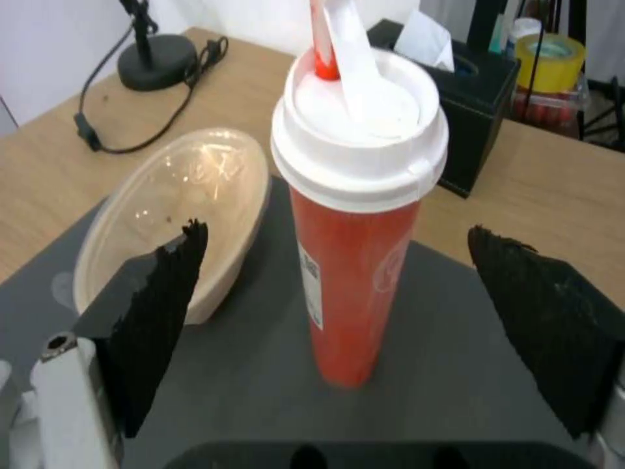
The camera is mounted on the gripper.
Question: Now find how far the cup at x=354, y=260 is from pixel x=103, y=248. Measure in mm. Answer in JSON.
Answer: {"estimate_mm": 236}

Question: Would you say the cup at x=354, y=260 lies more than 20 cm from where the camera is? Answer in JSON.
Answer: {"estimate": false}

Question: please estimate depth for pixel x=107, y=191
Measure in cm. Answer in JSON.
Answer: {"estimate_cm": 41.8}

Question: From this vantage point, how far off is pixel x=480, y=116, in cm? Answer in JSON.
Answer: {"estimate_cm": 34.6}

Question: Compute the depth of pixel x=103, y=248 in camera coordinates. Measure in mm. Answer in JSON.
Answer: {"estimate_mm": 276}

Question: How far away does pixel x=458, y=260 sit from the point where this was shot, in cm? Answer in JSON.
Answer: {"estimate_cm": 34.2}

